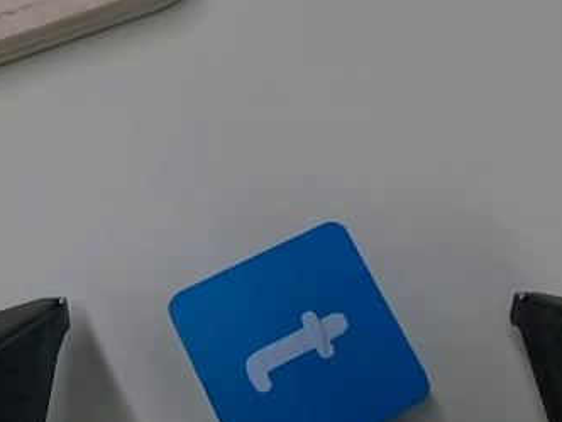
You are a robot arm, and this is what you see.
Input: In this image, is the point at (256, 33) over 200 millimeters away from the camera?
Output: No
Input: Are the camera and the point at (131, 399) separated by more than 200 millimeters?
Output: No
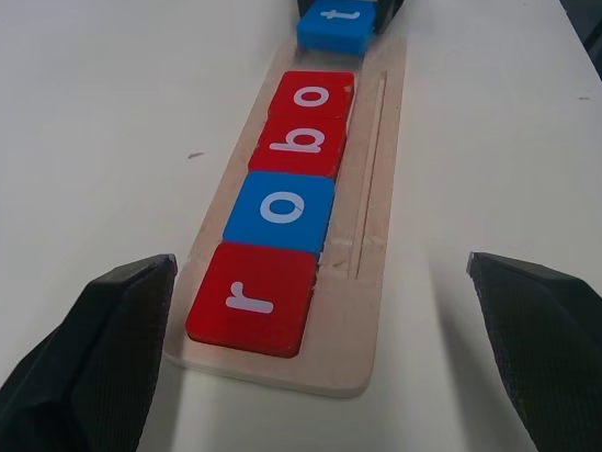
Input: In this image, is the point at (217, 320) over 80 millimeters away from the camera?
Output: Yes
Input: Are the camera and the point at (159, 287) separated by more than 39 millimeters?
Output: Yes
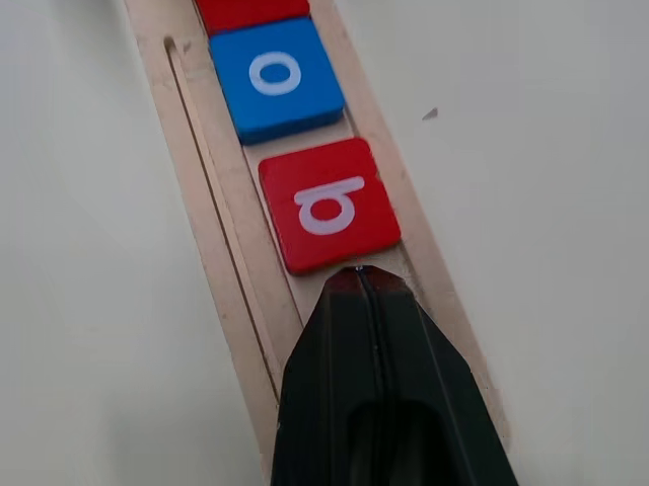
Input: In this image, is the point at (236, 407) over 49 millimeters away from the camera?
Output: Yes
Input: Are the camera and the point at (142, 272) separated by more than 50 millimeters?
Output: Yes
